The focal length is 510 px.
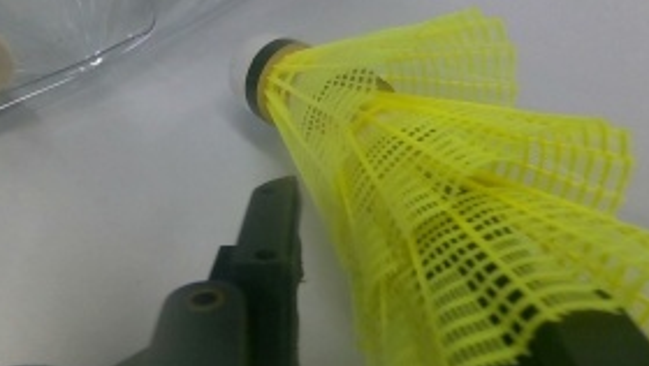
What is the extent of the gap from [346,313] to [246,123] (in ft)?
0.239

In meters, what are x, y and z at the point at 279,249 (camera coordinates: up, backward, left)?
(-0.010, -0.074, 0.007)

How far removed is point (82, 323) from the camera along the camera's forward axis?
0.416 feet

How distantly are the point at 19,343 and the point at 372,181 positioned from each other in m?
0.100

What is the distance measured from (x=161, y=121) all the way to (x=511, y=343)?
13.7 cm

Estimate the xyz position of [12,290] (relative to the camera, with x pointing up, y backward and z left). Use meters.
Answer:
(-0.029, -0.132, 0.084)

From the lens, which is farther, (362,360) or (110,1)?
(110,1)

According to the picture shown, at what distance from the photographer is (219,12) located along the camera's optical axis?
203mm

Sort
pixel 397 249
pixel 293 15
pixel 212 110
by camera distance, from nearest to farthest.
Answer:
pixel 397 249, pixel 212 110, pixel 293 15

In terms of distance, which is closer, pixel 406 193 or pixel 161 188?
pixel 406 193

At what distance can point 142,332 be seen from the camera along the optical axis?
4.92 inches

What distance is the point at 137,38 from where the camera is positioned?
194mm

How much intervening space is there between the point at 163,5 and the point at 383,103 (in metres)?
0.138

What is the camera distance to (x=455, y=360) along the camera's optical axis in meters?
0.066

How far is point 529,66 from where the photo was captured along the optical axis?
179 millimetres

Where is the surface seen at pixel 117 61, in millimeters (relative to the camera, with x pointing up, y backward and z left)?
(46, -187, 78)

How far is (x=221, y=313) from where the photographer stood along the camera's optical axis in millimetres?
63

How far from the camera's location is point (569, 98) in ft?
0.555

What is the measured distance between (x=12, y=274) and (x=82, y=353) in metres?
0.033

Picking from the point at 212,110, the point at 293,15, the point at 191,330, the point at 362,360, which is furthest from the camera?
the point at 293,15

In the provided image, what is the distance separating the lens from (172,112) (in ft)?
0.559

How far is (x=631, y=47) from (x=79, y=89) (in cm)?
19.9

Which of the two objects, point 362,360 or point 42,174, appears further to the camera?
point 42,174
